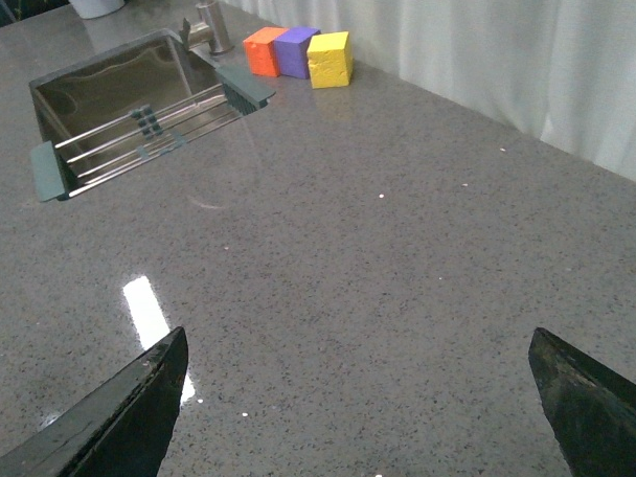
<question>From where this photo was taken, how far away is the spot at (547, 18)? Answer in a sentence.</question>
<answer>I'd estimate 42.5 centimeters.</answer>
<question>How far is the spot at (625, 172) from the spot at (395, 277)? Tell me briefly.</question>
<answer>Straight line: 28.0 centimeters.</answer>
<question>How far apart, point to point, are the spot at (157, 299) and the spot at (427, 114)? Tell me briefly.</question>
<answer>Looks like 42.1 centimeters.</answer>
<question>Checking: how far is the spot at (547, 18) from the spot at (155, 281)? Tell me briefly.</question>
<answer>Around 48.5 centimeters, point to point.</answer>
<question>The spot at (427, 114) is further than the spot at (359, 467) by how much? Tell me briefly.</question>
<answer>Around 29.8 centimeters deeper.</answer>
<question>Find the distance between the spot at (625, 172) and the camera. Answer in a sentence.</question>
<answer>The camera is 44.0 centimeters from the spot at (625, 172).</answer>
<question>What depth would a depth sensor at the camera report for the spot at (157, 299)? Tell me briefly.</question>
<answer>Roughly 41.3 centimeters from the viewpoint.</answer>
